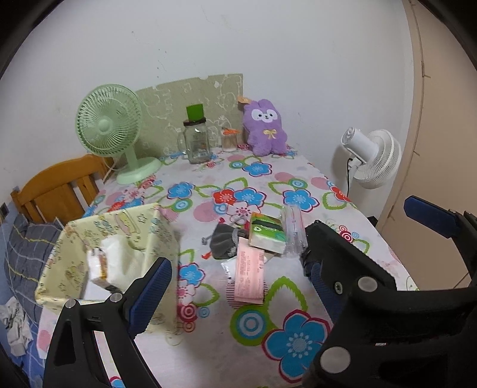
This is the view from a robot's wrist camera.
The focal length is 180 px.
(1) Could you tell me how far apart the purple plush bunny near [264, 131] and the green tissue pack near [265, 233] really are?
A: 99 inches
B: 16 inches
C: 54 inches
D: 30 inches
Solution: B
(2) Give the depth of the green lid relative to the camera.
A: 19 inches
B: 10 inches
Solution: A
(3) Who's closer to the camera, the green tissue pack or the green desk fan?
A: the green desk fan
B: the green tissue pack
Solution: B
